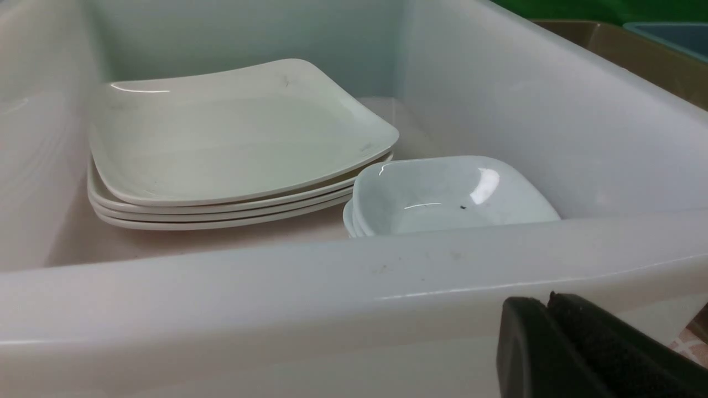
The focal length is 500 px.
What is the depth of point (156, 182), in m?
0.389
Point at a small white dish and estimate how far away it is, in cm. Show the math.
Position in the image: (438, 194)
Endpoints: (353, 201), (533, 186)
Apparent size = sqrt((533 - 353)^2 + (201 - 186)^2) = 181 px
True size: about 12.2 cm
Distance from the camera = focal length * true size / apparent size = 500 * 12.2 / 181 = 33.7 cm
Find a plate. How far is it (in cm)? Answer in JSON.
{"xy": [102, 197], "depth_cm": 33.9}
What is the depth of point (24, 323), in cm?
12.0
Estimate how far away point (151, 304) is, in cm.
12.6
